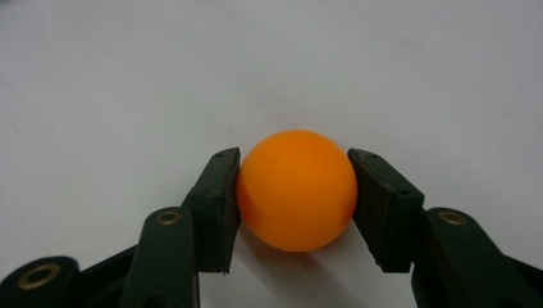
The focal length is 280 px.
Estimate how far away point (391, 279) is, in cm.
10.1
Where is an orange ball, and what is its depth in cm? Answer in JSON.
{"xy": [296, 189], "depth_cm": 6.6}
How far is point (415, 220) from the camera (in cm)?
6.5
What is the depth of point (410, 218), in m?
0.065
